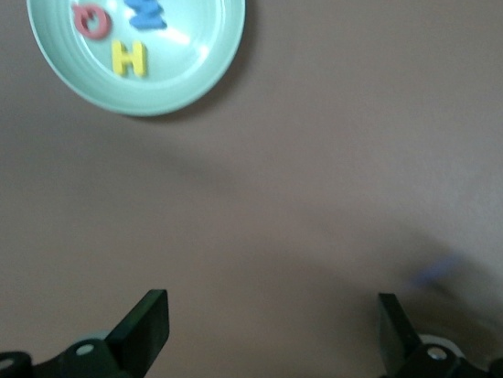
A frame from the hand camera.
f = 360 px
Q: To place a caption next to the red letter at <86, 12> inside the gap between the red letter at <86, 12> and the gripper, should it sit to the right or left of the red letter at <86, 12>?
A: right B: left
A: A
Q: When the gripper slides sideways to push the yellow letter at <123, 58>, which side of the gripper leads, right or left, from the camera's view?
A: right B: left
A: B
